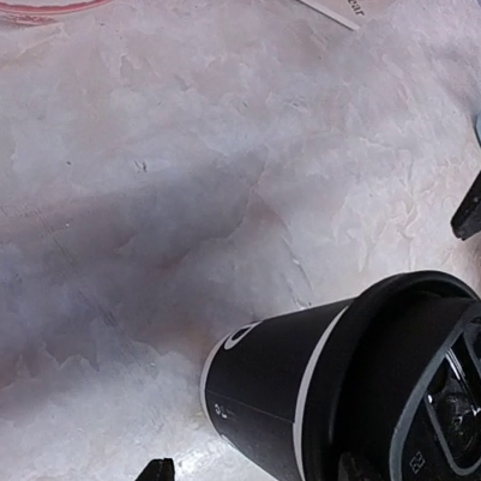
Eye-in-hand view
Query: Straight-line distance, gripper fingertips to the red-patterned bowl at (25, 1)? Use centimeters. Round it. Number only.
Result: 18
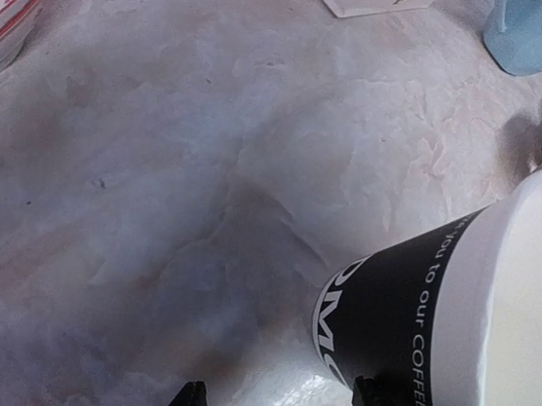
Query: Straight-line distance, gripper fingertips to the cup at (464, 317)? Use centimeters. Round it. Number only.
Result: 6
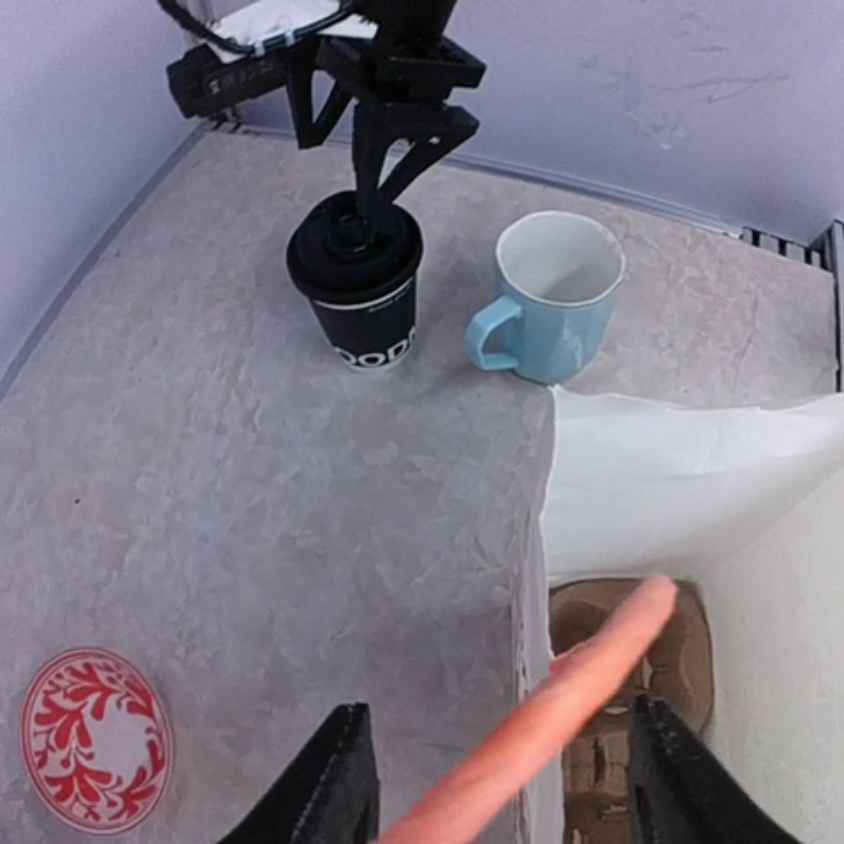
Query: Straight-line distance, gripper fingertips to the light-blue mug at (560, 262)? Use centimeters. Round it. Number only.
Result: 36
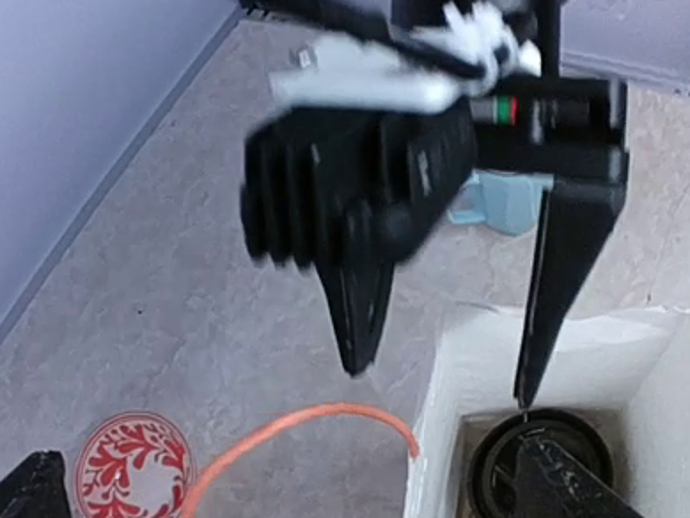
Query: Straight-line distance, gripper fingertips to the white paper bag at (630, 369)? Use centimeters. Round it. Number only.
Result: 31
